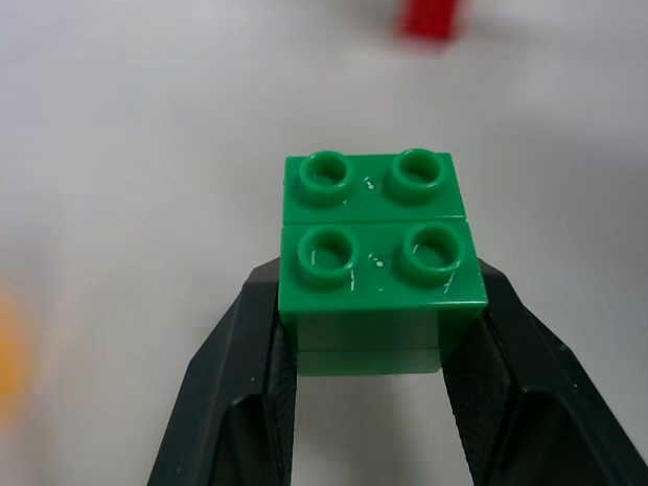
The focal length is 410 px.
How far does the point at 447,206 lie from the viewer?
0.08 metres

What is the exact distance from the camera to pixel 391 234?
0.07 metres

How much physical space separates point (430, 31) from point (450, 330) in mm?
203

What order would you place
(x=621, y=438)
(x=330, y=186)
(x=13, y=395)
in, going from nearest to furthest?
(x=621, y=438)
(x=330, y=186)
(x=13, y=395)

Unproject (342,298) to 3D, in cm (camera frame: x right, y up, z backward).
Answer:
(0.3, -0.9, -6.8)

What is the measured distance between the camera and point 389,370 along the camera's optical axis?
0.09 m

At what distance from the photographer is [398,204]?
79 millimetres

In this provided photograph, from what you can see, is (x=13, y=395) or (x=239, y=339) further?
(x=13, y=395)

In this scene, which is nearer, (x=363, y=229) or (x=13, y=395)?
(x=363, y=229)

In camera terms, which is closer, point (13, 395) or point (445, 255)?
point (445, 255)

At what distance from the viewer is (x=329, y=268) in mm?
72

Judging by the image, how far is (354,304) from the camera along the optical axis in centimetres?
6.7

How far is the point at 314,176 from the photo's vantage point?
82mm

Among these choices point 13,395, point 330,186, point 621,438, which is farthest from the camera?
point 13,395

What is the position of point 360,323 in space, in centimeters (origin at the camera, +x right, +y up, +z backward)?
(0.6, -1.4, -7.1)

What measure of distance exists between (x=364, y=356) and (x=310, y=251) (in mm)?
26

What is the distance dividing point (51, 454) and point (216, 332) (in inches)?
3.27

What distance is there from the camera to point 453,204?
7.8 cm

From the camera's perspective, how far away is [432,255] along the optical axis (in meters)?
0.07

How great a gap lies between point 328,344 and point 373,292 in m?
0.02

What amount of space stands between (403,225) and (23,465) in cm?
12.1

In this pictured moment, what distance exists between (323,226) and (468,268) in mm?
26

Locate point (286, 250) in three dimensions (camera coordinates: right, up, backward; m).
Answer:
(-0.007, -0.001, -0.074)
